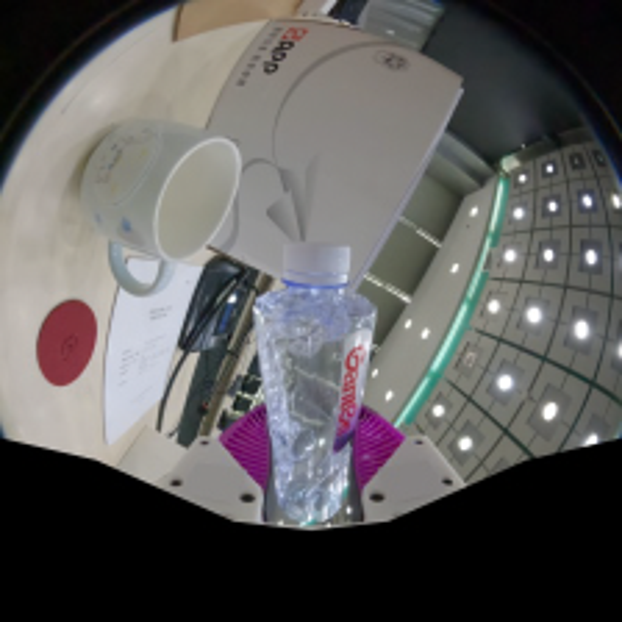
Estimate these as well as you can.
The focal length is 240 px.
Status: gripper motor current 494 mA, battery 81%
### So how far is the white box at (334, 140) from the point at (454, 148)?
452.1 cm.

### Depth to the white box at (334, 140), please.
17.3 cm.

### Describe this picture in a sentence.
A gripper with purple ridged fingers holds a clear plastic bottle near a pale table with a mug, a red disc and a white box-like object on it, with many ceiling lights off to the side.

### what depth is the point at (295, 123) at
17.0 cm.

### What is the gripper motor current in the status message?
The gripper motor current is 494 mA.

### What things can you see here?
A clear bottle, a white mug, a red disc, a sheet of paper, a white box-like object, dark cables, purple gripper fingers and ceiling lights.

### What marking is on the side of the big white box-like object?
It has red and black lettering.

